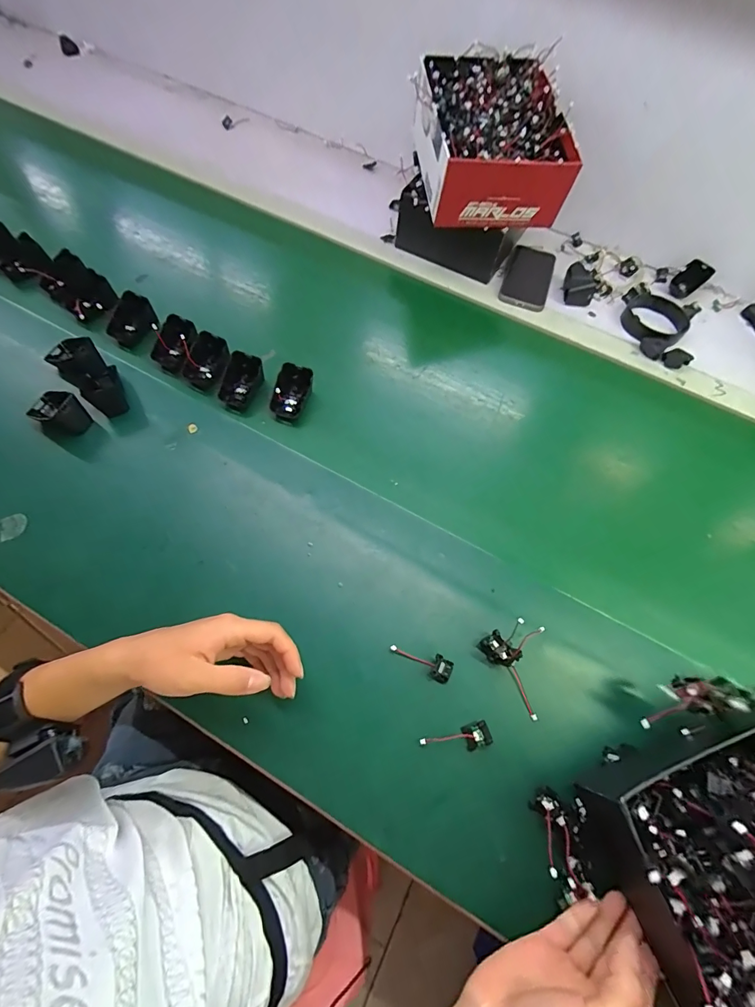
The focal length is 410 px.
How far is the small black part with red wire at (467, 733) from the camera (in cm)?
38.4
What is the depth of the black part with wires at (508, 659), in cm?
40.8
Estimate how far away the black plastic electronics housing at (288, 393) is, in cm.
53.6
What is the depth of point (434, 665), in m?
0.407
